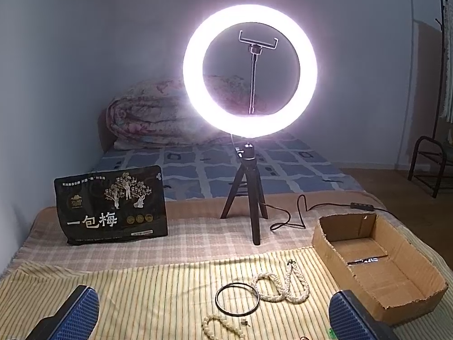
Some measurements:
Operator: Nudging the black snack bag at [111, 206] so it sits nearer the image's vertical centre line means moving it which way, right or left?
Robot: right
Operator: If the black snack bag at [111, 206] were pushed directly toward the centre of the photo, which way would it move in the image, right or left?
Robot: right
